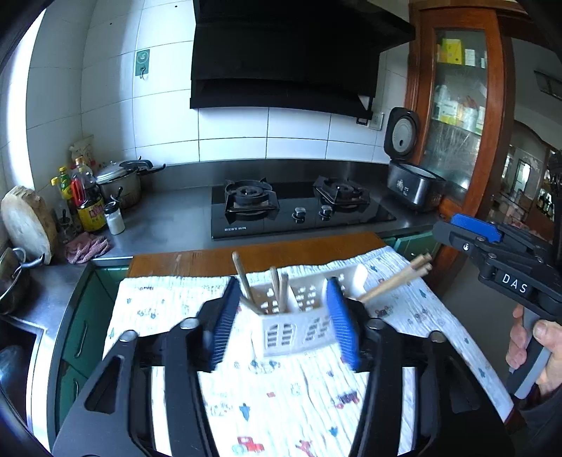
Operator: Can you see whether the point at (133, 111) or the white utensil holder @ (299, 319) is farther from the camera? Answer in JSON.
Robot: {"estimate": "point at (133, 111)"}
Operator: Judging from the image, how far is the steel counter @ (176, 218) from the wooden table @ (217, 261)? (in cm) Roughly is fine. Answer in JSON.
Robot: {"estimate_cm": 32}
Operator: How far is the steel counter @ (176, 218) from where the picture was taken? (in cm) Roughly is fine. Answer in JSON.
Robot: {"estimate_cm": 73}
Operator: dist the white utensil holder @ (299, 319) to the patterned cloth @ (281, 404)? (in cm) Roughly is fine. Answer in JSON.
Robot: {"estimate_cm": 16}
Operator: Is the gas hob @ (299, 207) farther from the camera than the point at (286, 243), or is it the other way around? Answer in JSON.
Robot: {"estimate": "gas hob @ (299, 207)"}
